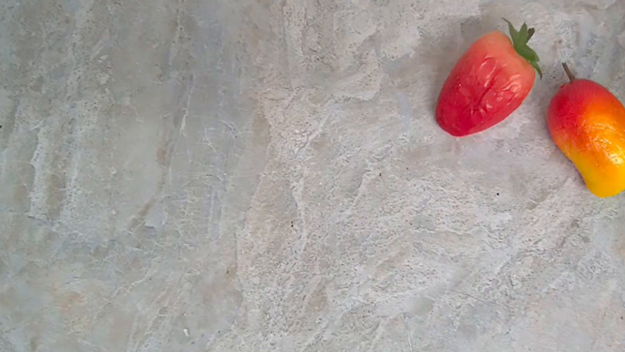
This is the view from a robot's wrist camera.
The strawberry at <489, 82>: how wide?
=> 5.1 cm
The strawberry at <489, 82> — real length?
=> 9.6 cm
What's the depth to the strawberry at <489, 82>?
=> 32.8 cm
